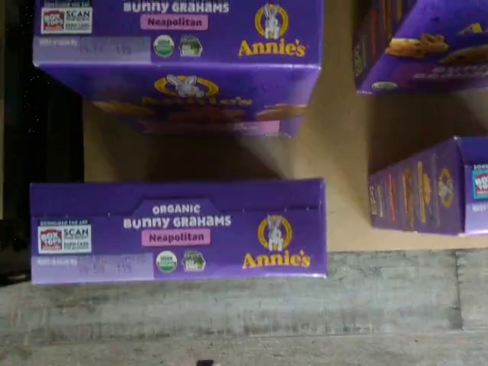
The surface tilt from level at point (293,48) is 9°.
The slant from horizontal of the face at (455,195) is 88°.
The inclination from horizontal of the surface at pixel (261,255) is 6°.
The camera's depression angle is 82°.
